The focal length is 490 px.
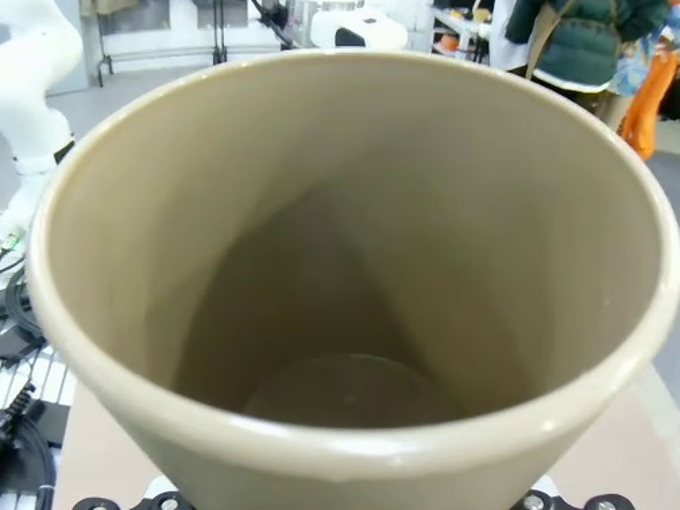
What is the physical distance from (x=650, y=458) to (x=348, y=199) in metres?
0.470

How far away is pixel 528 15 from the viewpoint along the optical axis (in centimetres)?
162.6

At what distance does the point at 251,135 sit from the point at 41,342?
0.684 m

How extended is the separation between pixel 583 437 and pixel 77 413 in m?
0.495

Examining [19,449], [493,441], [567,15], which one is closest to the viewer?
[493,441]

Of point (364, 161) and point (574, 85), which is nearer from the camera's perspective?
point (364, 161)

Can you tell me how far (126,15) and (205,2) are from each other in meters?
0.660

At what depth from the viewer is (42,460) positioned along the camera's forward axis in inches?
18.83

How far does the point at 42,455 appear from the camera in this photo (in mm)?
484

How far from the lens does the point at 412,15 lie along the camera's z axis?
3567mm

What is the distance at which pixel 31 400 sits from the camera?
0.542 m

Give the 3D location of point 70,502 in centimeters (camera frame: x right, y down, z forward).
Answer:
(-23.1, 20.7, 33.6)

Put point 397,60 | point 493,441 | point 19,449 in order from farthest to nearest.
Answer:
point 19,449
point 397,60
point 493,441

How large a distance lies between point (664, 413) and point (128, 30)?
407.7 cm

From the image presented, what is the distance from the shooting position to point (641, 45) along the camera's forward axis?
1.638m

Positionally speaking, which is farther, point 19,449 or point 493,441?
point 19,449

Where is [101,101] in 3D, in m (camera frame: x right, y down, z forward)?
(-1.645, -1.081, 3.021)

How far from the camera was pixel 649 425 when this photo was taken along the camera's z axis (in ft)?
1.405

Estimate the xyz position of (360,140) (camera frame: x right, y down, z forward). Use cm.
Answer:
(0.5, -2.8, 11.7)

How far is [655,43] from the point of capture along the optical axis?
1633mm

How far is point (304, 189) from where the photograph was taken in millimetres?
123

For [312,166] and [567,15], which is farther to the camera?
[567,15]

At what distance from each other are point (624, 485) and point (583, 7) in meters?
1.645
